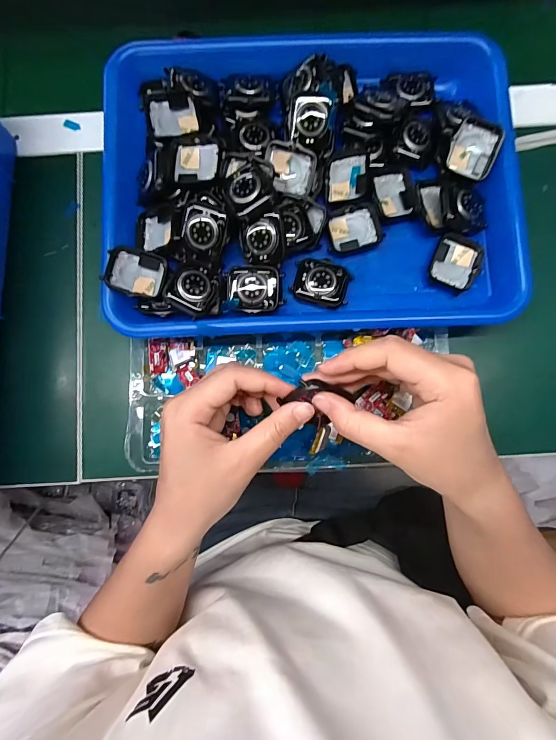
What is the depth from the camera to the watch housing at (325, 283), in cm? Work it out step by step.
Edges: (294, 275), (347, 290)
Real span parallel to the image plane ≈ 4.4 cm
Span in pixels = √((347 − 294)² + (290 − 275)²) = 55 px
Focal length ≈ 370 px
Depth = focal length × real span ÷ span in pixels = 370 × 4.4 ÷ 55 = 29.6 cm
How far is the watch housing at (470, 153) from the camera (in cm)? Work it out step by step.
Edges: (483, 121), (462, 177)
Real span parallel to the image plane ≈ 4.8 cm
Span in pixels = √((483 − 462)² + (177 − 121)²) = 60 px
Depth = focal length × real span ÷ span in pixels = 370 × 4.8 ÷ 60 = 29.6 cm
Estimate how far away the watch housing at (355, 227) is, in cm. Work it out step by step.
Edges: (327, 230), (381, 230)
Real span parallel to the image plane ≈ 4.4 cm
Span in pixels = 381 − 327 = 54 px
Depth = focal length × real span ÷ span in pixels = 370 × 4.4 ÷ 54 = 30.1 cm
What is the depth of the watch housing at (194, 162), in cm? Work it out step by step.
Edges: (174, 162), (219, 162)
Real span parallel to the image plane ≈ 3.5 cm
Span in pixels = 219 − 174 = 45 px
Depth = focal length × real span ÷ span in pixels = 370 × 3.5 ÷ 45 = 28.8 cm
